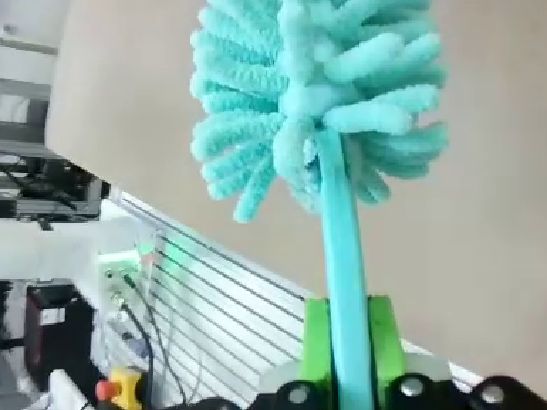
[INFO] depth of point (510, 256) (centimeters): 36.8
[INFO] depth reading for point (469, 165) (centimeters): 39.5
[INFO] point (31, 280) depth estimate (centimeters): 85.7
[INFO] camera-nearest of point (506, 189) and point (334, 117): point (334, 117)
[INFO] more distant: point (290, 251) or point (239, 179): point (290, 251)
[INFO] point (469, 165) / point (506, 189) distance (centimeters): 3.8
